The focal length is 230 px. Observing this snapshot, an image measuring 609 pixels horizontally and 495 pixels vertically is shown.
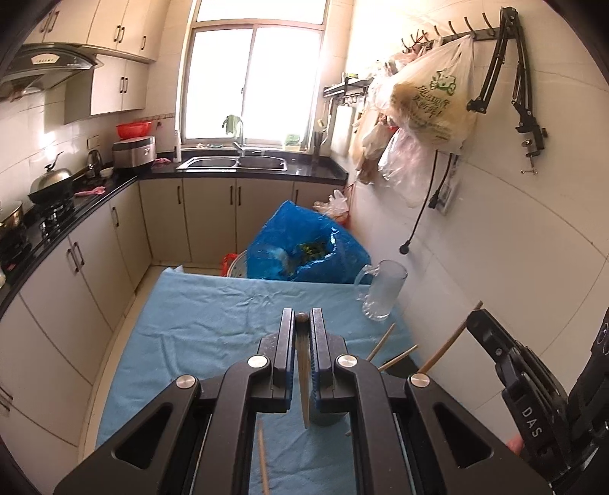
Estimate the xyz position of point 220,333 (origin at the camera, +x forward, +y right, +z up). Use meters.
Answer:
(0.494, -0.189, -0.182)

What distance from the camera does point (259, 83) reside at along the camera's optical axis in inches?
60.83

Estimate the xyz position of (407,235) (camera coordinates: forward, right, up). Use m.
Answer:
(0.791, 0.382, 0.071)

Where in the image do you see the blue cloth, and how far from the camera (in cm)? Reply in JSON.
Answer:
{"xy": [213, 335], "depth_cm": 48.5}

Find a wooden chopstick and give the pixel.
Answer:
(303, 381)

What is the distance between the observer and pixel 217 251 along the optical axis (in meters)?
1.666

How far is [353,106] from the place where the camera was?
50.21 inches

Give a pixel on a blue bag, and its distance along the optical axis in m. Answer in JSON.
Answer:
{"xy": [305, 248], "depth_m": 0.957}

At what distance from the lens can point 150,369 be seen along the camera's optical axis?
371 mm

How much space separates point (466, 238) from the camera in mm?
501

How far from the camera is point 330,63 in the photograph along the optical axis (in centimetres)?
143.0

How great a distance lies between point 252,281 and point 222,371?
0.961ft

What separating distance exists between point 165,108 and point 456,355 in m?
2.380

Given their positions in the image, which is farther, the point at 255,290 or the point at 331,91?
the point at 331,91

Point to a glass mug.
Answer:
[381,291]

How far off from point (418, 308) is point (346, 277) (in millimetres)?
276

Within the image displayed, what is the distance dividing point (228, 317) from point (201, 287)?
13.7 cm

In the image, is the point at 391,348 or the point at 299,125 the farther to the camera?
the point at 299,125

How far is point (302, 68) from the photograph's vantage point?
1.492 meters

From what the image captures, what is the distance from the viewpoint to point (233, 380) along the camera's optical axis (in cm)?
6.9

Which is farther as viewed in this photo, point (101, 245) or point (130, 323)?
point (130, 323)
